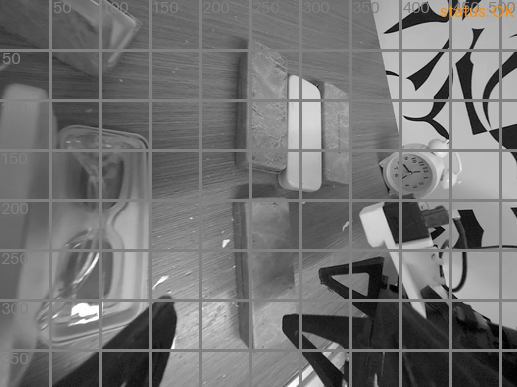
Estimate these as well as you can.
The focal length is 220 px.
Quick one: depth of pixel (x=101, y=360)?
Roughly 6.7 centimetres.
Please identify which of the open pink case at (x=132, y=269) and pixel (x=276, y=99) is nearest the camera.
The open pink case at (x=132, y=269).
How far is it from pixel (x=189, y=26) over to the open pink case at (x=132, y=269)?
Roughly 27.2 centimetres.
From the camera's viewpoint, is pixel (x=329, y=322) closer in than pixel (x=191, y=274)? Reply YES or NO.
YES.
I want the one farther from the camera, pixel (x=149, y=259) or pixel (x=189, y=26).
Pixel (x=189, y=26).
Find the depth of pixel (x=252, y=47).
Roughly 28.3 centimetres.
